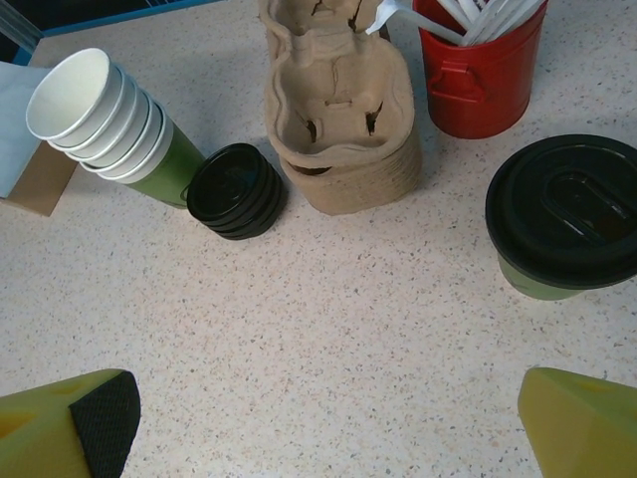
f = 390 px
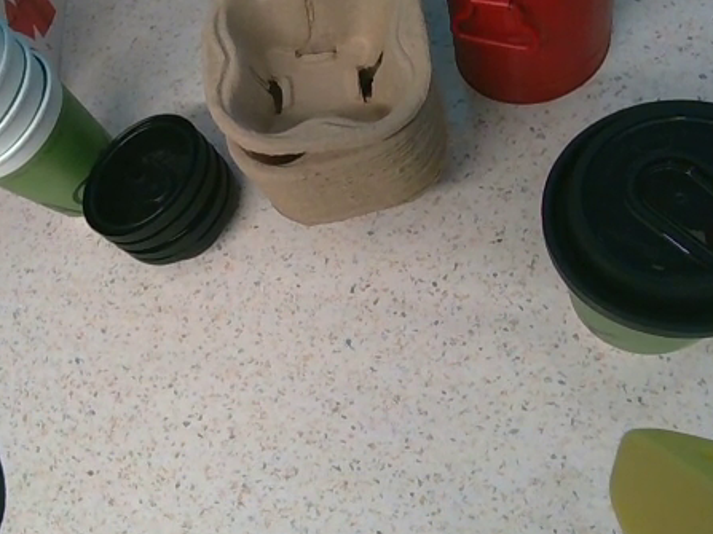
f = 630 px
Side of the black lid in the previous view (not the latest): right.
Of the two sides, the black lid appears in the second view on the right.
